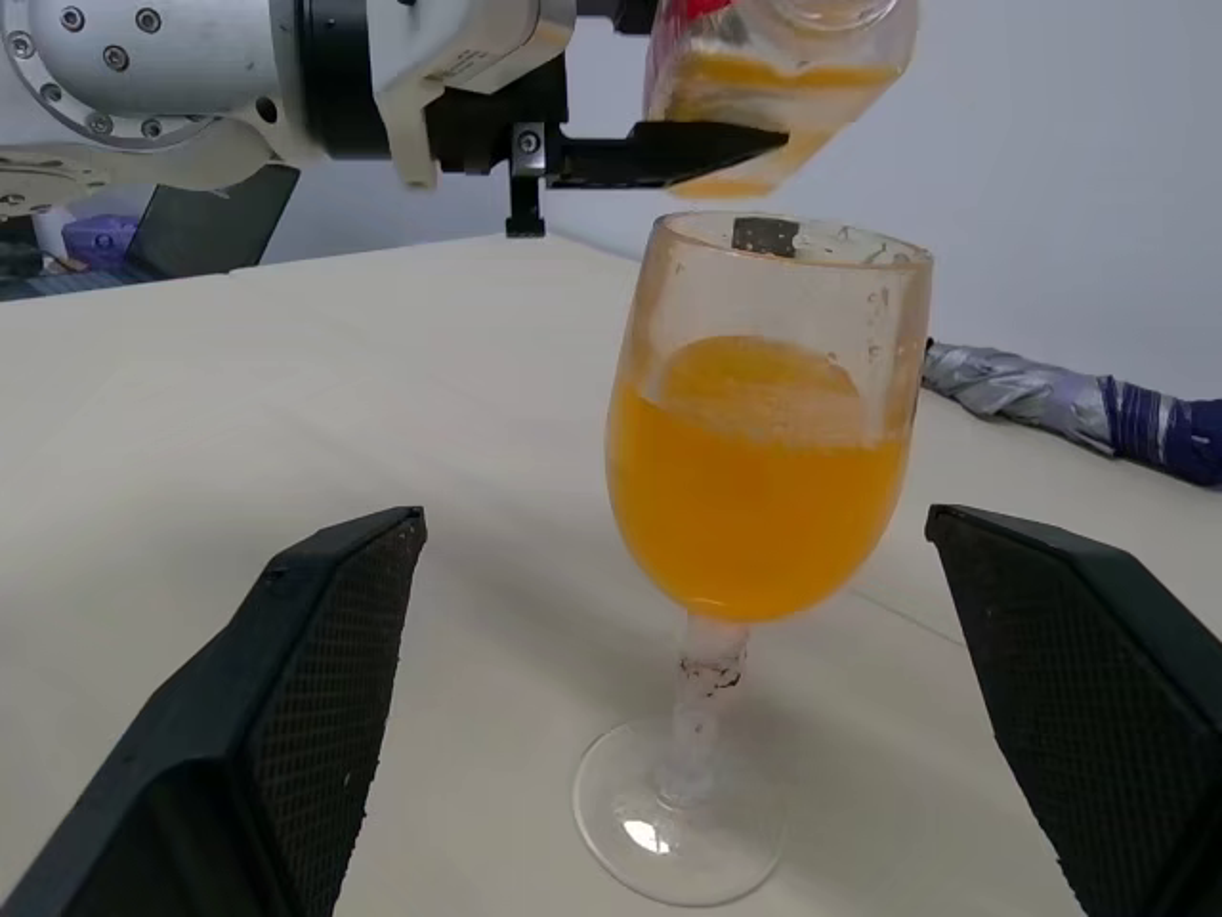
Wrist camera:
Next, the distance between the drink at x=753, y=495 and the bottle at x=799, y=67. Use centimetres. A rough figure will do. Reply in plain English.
From the drink at x=753, y=495 to the bottle at x=799, y=67 it is 10 cm.
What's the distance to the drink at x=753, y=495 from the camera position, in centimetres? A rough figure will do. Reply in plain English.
Measured from the camera, the drink at x=753, y=495 is 15 cm away.
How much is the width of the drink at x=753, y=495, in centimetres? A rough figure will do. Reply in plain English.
From the image, the width of the drink at x=753, y=495 is estimated at 7 cm.
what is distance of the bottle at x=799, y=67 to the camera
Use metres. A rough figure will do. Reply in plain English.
The range from the camera to the bottle at x=799, y=67 is 0.17 m.
